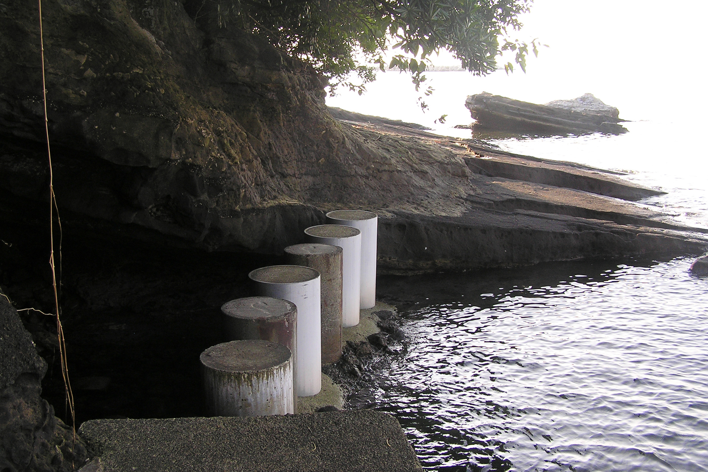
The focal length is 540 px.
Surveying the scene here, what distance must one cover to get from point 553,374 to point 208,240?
4.80m

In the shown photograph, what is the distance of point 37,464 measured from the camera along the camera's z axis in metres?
3.09

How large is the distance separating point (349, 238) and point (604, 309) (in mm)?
4603

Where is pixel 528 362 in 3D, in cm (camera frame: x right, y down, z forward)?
(231, 167, 709)

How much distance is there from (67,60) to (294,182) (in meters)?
4.15

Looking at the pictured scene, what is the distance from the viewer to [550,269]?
11.0 m

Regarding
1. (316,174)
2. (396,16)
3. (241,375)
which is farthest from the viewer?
(316,174)

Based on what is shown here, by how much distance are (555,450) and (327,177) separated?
20.7ft

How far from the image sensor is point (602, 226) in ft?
39.3

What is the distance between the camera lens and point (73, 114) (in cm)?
594

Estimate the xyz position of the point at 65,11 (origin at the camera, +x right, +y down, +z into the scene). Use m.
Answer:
(-3.28, -2.54, 6.10)

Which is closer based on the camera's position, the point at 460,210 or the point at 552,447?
the point at 552,447

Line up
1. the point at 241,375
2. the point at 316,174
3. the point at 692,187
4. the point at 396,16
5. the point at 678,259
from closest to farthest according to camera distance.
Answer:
the point at 241,375 → the point at 396,16 → the point at 316,174 → the point at 678,259 → the point at 692,187

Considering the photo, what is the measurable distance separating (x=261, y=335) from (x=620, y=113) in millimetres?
54802

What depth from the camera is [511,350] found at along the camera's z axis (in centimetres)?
743

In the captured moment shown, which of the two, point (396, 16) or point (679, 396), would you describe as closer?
point (679, 396)

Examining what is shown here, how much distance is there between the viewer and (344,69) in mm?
11352

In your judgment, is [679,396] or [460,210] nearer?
[679,396]

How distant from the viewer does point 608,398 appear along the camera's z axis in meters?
6.29

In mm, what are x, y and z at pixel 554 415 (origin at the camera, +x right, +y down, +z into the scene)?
(2195, 1969, 5891)

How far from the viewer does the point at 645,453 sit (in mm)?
5332

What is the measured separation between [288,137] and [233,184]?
2541mm

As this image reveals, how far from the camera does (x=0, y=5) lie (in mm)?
5676
